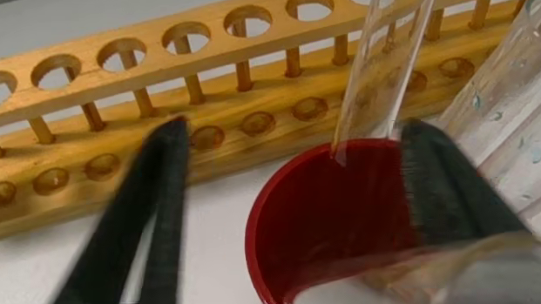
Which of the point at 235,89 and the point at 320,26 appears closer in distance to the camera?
the point at 320,26

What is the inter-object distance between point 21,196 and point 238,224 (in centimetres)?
11.8

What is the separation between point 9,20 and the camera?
0.41 m

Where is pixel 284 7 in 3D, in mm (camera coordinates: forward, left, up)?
(259, -6, 66)

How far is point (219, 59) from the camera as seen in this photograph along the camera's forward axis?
24.5 cm

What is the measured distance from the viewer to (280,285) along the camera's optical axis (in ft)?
0.66

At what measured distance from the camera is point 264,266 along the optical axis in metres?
0.19

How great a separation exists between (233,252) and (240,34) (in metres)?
0.11

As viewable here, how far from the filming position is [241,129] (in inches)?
12.38

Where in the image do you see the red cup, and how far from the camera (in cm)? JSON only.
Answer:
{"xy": [320, 251], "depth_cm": 23.0}

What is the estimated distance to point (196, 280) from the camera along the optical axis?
274mm

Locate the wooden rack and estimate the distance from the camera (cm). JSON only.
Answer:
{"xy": [219, 60], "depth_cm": 24.6}

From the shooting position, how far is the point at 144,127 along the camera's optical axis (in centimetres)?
31.7

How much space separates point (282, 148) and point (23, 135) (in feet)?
0.50

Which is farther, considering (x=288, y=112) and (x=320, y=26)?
(x=288, y=112)

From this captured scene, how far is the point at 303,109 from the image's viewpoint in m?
0.32

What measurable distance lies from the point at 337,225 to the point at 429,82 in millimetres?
136

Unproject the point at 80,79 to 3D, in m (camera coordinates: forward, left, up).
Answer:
(0.240, 0.082, 0.031)
